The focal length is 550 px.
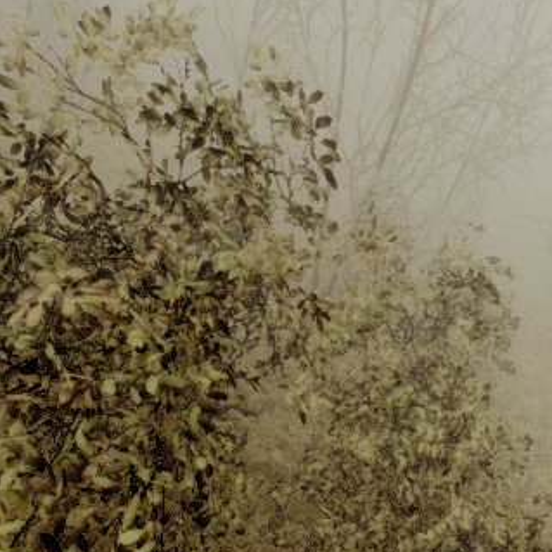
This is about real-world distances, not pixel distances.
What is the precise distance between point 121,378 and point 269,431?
6.48 m

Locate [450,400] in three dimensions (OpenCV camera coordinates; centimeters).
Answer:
(198, 142, 592)

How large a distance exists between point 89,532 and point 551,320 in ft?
53.5

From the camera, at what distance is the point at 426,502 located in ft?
18.3

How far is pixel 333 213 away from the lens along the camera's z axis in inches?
673

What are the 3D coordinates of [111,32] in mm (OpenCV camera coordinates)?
(-940, -1442, 3893)

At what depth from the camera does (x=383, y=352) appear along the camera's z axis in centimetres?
594

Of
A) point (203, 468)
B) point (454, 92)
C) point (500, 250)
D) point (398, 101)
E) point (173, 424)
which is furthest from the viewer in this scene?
point (454, 92)

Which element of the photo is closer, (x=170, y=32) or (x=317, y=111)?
(x=170, y=32)

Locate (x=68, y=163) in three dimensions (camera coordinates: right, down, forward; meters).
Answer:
(-1.47, -0.78, 4.65)

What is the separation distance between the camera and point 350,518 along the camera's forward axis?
647 centimetres

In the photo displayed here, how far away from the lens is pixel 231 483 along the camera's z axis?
13.8 ft

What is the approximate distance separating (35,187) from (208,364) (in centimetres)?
155

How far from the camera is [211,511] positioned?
5.25m

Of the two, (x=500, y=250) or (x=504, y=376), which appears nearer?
(x=504, y=376)

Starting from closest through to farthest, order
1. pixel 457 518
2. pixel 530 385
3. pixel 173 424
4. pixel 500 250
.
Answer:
1. pixel 173 424
2. pixel 457 518
3. pixel 530 385
4. pixel 500 250

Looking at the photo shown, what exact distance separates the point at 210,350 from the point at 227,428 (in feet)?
5.44

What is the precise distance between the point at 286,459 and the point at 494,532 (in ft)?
14.8

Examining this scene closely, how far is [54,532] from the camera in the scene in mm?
2715

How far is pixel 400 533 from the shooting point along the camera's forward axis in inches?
221

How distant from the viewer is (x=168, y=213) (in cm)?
479

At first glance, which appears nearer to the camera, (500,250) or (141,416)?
(141,416)
